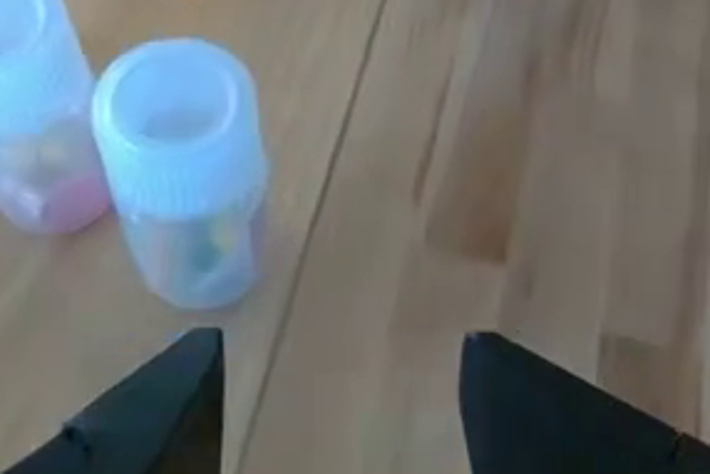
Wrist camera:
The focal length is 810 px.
Please work out how wide the white ribbed cap near (175,122) is.
Approximately 1.2 in
How much distance separates the camera from the white ribbed cap near (175,122)?
Approximately 6.0 in
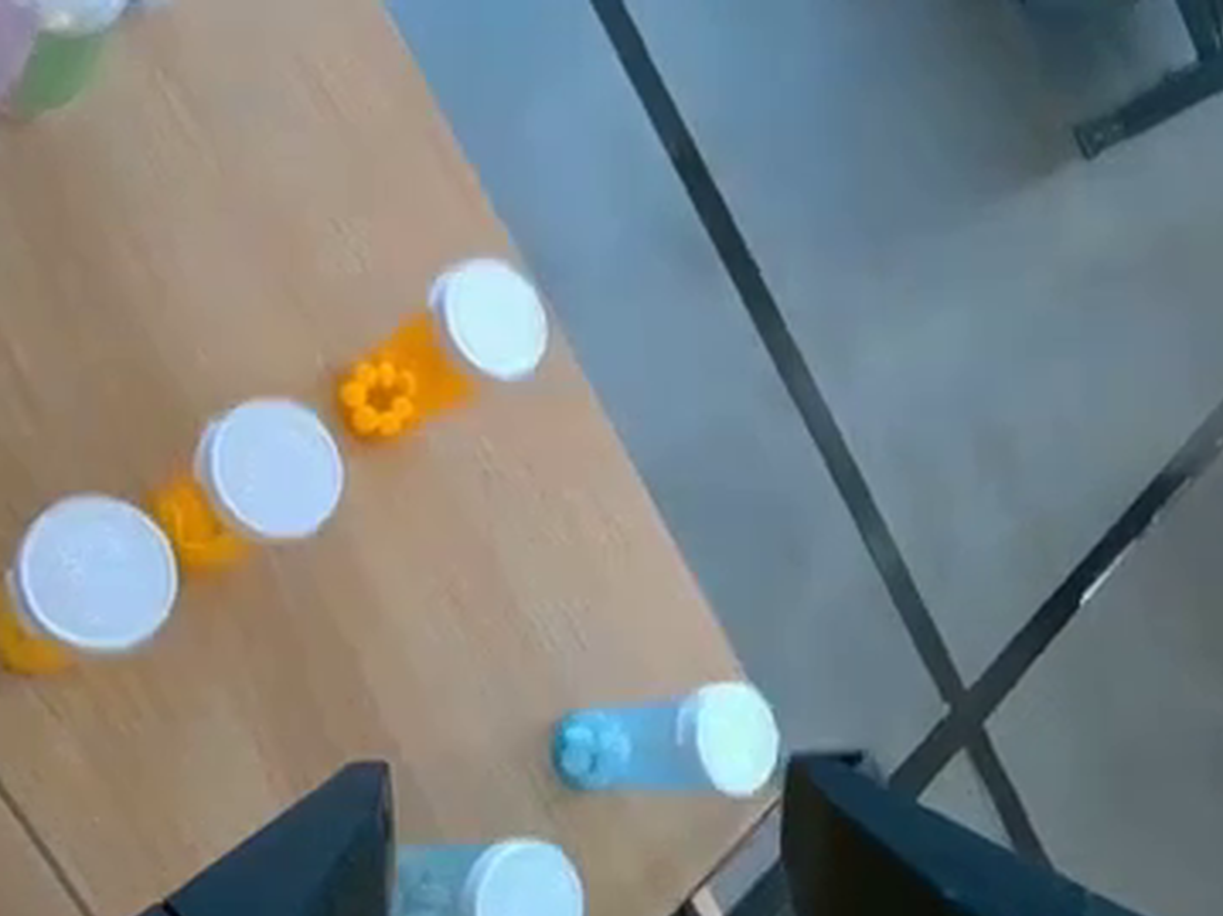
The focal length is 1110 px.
Please work out how wide the white cap near (97,563) is.
Approximately 1.0 in
How much distance separates the camera from the white cap near (97,563)?
Approximately 7.3 in
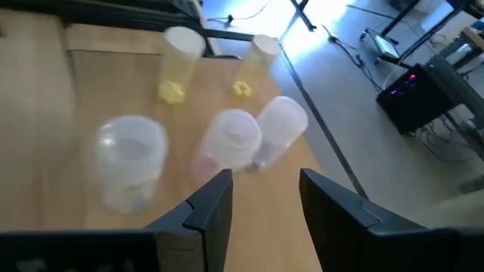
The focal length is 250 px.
Please work out how wide the yellow bottle near (184,41) is.
Approximately 1.0 in
How much distance separates the camera from the yellow bottle near (184,41)?
Approximately 6.7 in
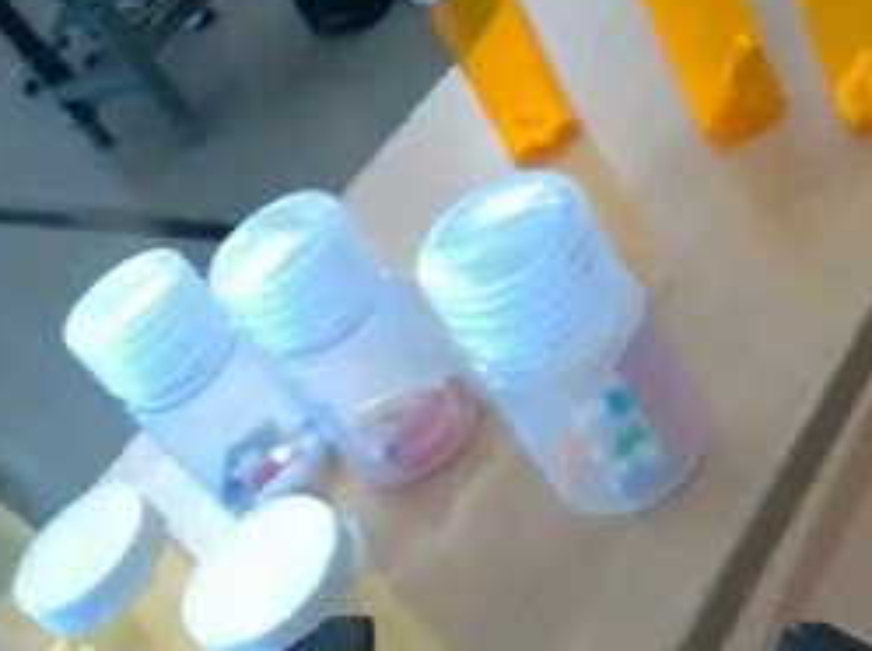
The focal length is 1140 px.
How much distance separates the camera from the white ribbed cap near (92,554)?
Approximately 7.2 in
